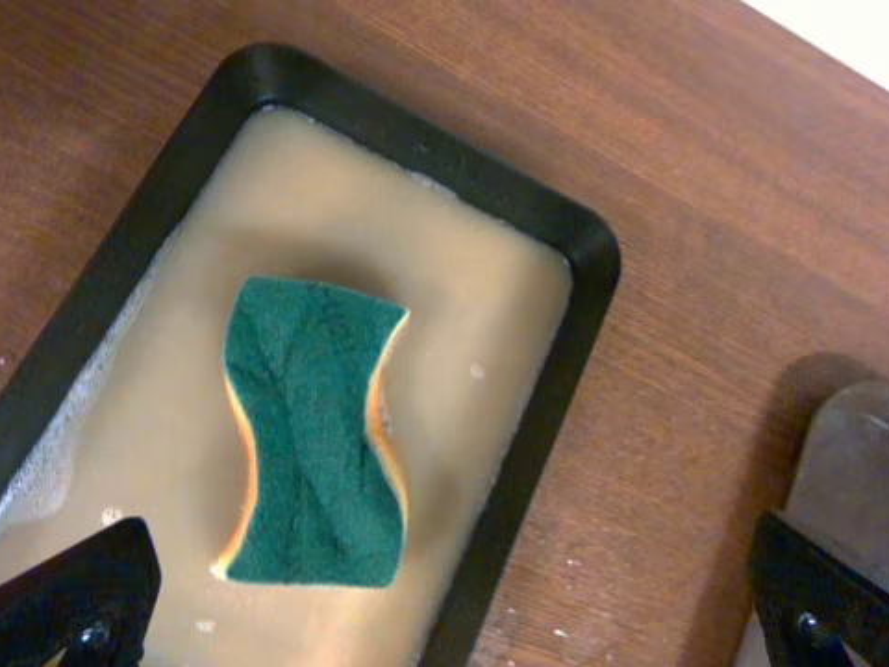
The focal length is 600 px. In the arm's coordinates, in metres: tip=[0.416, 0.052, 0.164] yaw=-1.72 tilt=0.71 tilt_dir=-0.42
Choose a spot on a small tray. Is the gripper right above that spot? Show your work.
Small tray: at (267, 76)
Spot straight below the gripper: (371, 502)
Offset right in the image ≈ -0.053 m
Offset up in the image ≈ 0.182 m
Image right, in the arm's axes = (cos(yaw), sin(yaw)) = (cos(-1.72), sin(-1.72)) = (-0.149, -0.989)
Image up, in the arm's axes = (-sin(yaw), cos(yaw)) = (0.989, -0.149)
Move = offset right · image right + offset up · image up = -0.053 · (-0.149, -0.989) + 0.182 · (0.989, -0.149) = (0.188, 0.025) m
Target = tip + move = (0.416, 0.052) + (0.188, 0.025) = (0.604, 0.077) m
Length of the move = √(0.188² + 0.025²) = 0.190 m
Lined up (within 0.02 m)? 0.190 ≥ 0.02, so no
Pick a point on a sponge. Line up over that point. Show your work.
Sponge: at (313, 332)
Spot straight below the gripper: (371, 502)
Offset right in the image ≈ -0.025 m
Offset up in the image ≈ 0.065 m
Image right, in the arm's axes = (cos(yaw), sin(yaw)) = (cos(-1.72), sin(-1.72)) = (-0.149, -0.989)
Image up, in the arm's axes = (-sin(yaw), cos(yaw)) = (0.989, -0.149)
Move = offset right · image right + offset up · image up = -0.025 · (-0.149, -0.989) + 0.065 · (0.989, -0.149) = (0.068, 0.015) m
Target = tip + move = (0.416, 0.052) + (0.068, 0.015) = (0.484, 0.067) m
Length of the move = √(0.068² + 0.015²) = 0.070 m
Lined up already (within 0.02 m)? 0.070 ≥ 0.02, so no
